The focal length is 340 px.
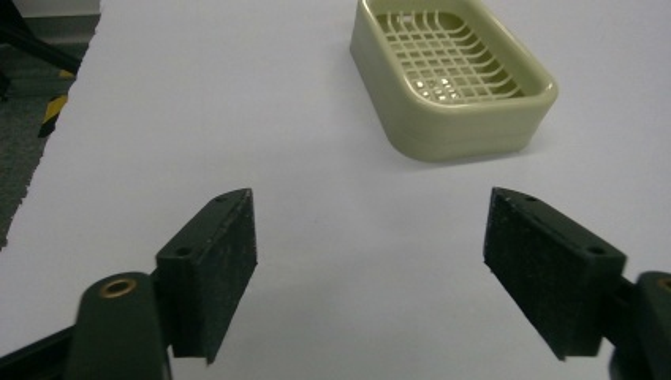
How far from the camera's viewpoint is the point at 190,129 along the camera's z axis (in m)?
0.18

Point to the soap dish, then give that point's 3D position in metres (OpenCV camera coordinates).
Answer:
[450, 75], at (0.067, -0.068, 0.201)

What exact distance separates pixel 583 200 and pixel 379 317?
4.91 inches

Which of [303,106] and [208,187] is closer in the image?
[208,187]

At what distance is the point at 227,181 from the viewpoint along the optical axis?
0.17 m

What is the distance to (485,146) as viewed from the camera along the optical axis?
0.18 metres

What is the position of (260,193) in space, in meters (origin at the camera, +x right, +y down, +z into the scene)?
(-0.036, 0.002, 0.163)

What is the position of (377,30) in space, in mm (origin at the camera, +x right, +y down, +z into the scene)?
(24, -91, 196)

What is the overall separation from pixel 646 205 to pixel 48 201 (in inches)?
11.37

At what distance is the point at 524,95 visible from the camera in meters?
0.19

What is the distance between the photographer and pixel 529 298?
0.270 feet

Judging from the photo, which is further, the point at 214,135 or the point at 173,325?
the point at 214,135

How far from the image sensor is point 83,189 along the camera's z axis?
158 millimetres

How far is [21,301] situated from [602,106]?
31.9 cm

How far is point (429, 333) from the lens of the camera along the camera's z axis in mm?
130

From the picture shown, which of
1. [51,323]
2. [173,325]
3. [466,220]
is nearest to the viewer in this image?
[173,325]

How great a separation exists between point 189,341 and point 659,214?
218 mm

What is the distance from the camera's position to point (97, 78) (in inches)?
8.03
